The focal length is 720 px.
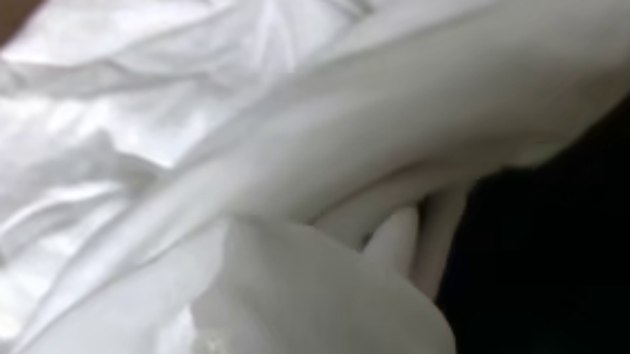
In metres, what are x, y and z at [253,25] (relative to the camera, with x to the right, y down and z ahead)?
(-0.019, -0.047, 0.237)

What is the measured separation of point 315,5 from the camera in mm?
228

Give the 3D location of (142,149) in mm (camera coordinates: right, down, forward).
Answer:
(-54, -8, 235)

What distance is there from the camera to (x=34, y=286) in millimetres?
234

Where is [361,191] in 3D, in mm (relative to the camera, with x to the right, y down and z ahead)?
(11, 4, 170)

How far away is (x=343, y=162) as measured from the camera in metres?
0.170

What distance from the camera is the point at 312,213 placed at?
0.550ft

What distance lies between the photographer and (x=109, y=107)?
24.8 centimetres

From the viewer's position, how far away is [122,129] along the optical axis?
24.1 cm

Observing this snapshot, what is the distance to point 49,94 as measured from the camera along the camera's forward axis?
0.263 m

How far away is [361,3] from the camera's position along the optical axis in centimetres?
22.2

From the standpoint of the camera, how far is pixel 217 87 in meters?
0.232
